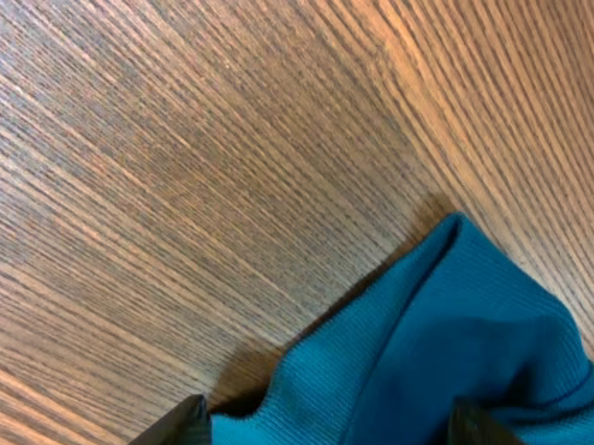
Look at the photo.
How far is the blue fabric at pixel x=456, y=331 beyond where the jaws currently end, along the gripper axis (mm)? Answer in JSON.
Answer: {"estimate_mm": 49}
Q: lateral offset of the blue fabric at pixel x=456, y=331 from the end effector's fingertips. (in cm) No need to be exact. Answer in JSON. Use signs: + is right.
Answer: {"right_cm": 4}
